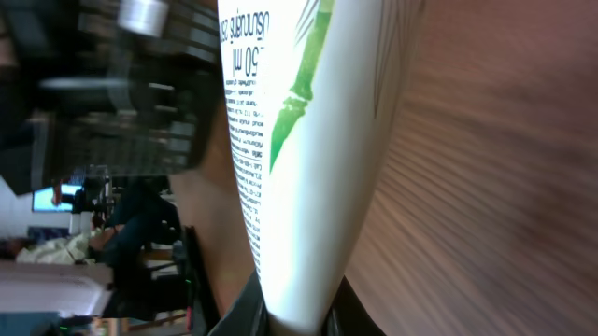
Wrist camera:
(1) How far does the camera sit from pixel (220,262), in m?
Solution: roughly 0.550 m
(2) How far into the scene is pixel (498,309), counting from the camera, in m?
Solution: roughly 0.194 m
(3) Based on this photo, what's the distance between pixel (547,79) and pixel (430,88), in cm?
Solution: roughly 8.1 cm
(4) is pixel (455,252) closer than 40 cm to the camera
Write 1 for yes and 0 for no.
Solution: 1
